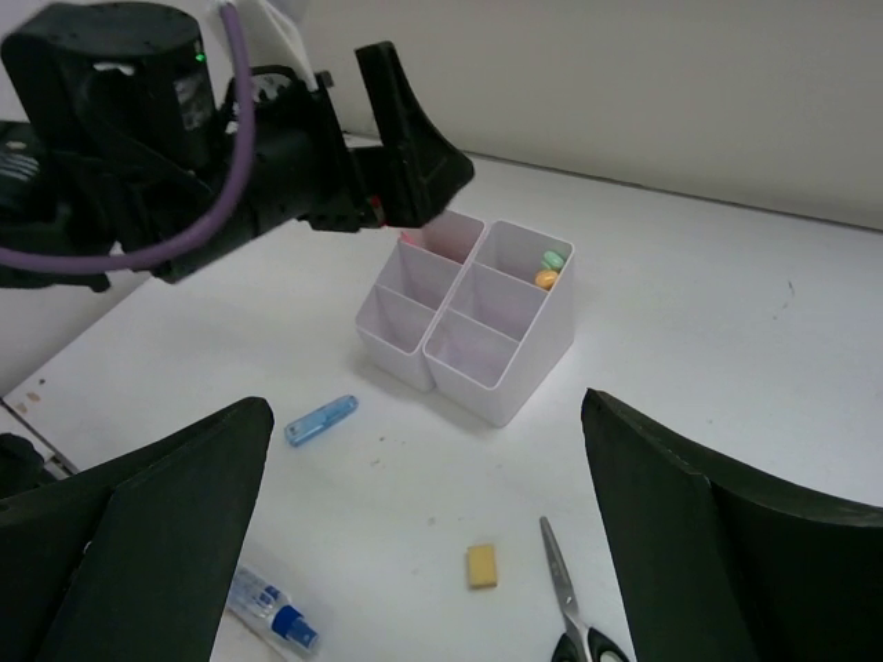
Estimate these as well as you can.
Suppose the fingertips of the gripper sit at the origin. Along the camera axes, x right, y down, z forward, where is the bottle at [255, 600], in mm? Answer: (-160, 214, 326)
